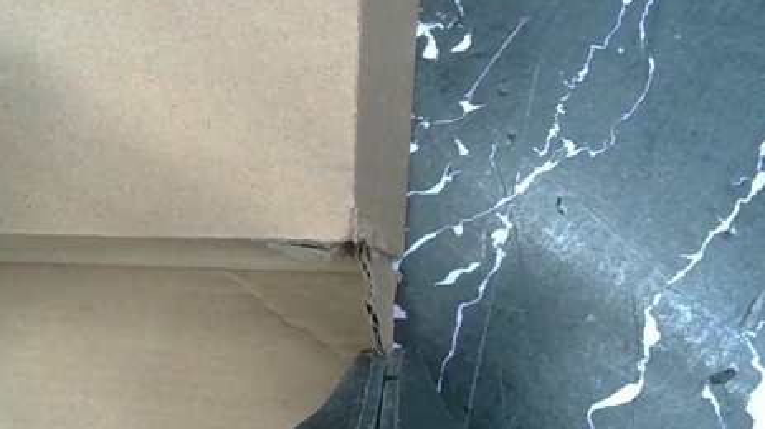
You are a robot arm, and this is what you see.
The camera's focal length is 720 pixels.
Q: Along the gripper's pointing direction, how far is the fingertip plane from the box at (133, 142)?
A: Looks like 2.1 cm.
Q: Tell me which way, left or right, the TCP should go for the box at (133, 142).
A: For the box at (133, 142), it's left.
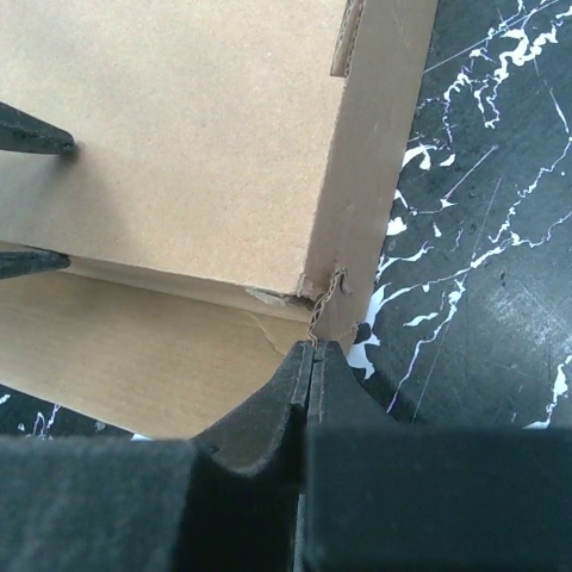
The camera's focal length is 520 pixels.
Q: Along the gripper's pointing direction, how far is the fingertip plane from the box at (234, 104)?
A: Looks like 5.2 cm.
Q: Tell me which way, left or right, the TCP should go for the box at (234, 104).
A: For the box at (234, 104), it's left.
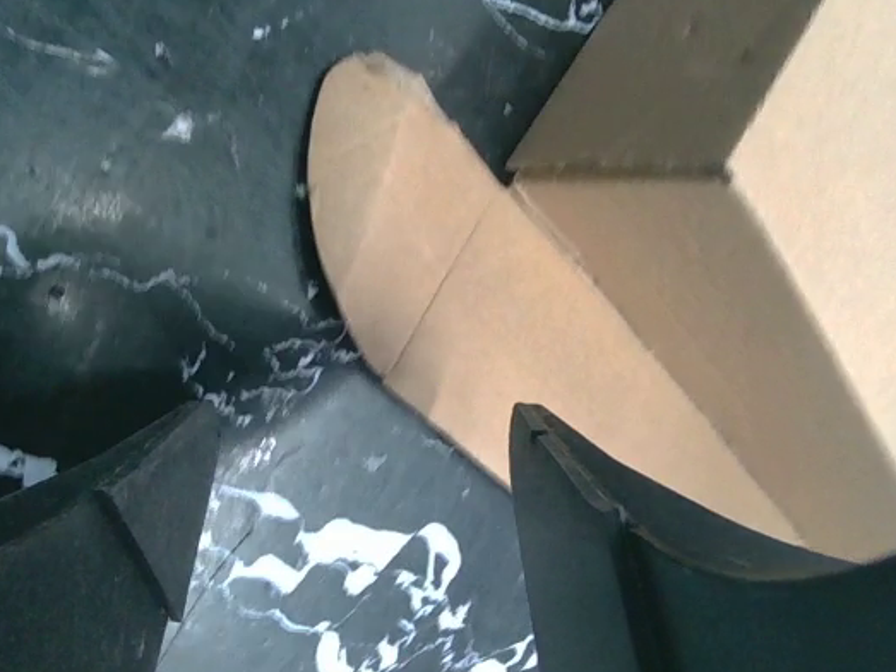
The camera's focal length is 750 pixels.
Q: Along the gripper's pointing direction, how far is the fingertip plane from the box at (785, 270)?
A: Looks like 2.2 cm.
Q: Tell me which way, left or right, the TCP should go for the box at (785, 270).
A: For the box at (785, 270), it's right.
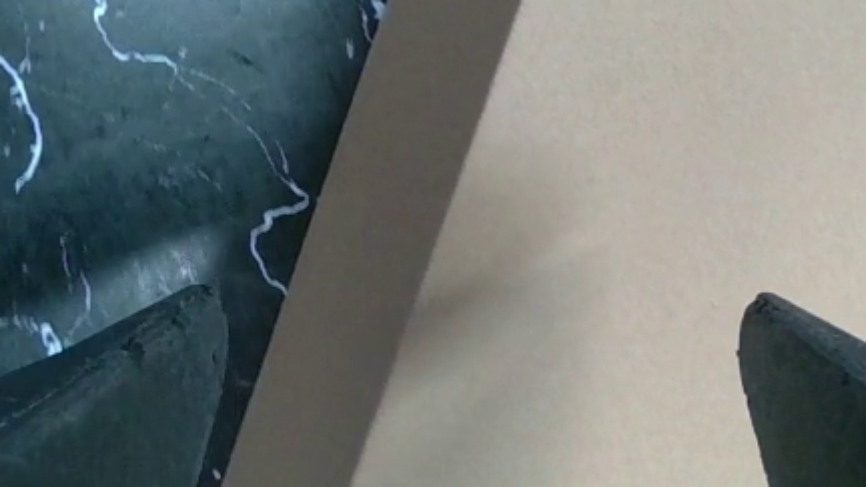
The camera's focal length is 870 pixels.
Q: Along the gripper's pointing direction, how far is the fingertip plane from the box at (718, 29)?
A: Looks like 6.5 cm.
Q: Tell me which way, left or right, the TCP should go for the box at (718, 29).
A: For the box at (718, 29), it's right.
